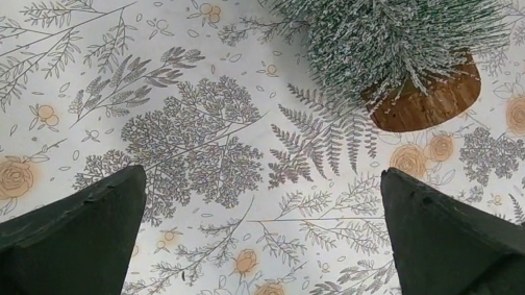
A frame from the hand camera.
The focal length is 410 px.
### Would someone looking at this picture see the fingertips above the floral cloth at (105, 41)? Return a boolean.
False.

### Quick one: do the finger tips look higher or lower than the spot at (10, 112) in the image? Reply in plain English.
In the image, the finger tips appear lower than the spot at (10, 112).

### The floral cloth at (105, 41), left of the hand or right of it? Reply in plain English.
The floral cloth at (105, 41)? left.

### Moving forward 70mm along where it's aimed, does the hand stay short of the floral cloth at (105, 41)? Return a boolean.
true

